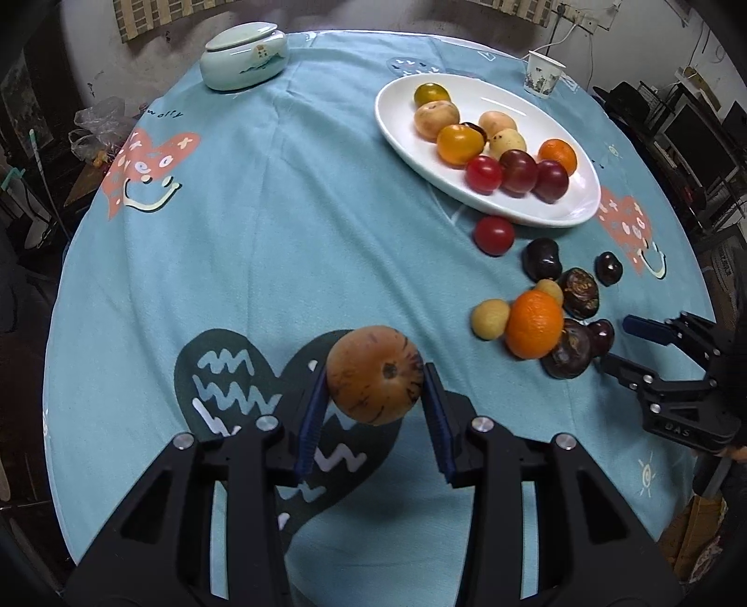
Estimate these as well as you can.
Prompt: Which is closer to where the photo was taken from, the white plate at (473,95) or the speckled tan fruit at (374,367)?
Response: the speckled tan fruit

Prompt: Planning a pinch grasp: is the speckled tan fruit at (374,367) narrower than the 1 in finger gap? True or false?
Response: false

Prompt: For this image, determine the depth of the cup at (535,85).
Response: 34.6 cm

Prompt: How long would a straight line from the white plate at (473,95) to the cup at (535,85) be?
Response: 20.9 cm

